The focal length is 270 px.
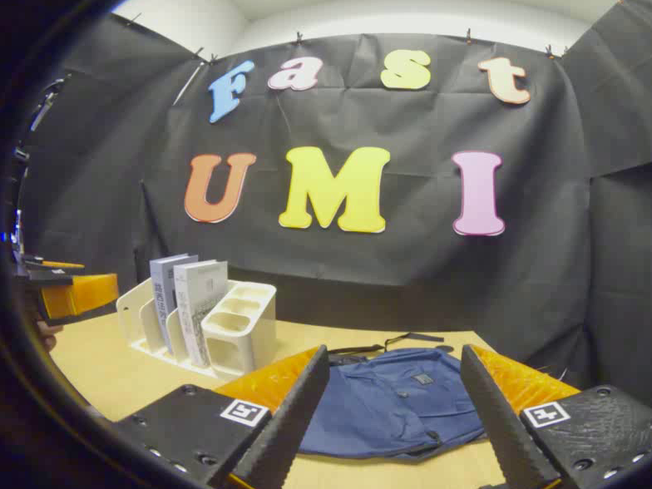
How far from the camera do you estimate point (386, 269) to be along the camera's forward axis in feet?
2.653

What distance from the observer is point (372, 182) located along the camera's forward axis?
0.841 m

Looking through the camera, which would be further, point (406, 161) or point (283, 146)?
point (283, 146)

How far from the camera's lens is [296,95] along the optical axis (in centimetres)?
94.5

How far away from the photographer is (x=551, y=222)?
64.5cm

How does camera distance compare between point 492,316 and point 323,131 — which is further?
point 323,131

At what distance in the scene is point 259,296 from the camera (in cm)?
63.9

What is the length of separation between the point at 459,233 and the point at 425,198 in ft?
0.528

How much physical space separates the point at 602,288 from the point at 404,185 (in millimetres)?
748

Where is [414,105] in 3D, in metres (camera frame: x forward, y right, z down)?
(0.823, 0.284, -0.571)

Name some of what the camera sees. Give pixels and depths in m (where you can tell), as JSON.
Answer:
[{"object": "blue schoolbag", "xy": [392, 412], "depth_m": 0.335}, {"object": "bookshelf", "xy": [232, 329]}]

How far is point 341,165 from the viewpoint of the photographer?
2.874 feet

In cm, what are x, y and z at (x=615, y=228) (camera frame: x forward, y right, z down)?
(44.1, 80.3, -6.3)

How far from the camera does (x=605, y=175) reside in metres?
0.470

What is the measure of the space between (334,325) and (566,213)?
877mm

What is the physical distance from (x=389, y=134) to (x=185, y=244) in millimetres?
901

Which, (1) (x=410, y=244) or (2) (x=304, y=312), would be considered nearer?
(1) (x=410, y=244)

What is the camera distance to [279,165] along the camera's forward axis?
3.064 feet
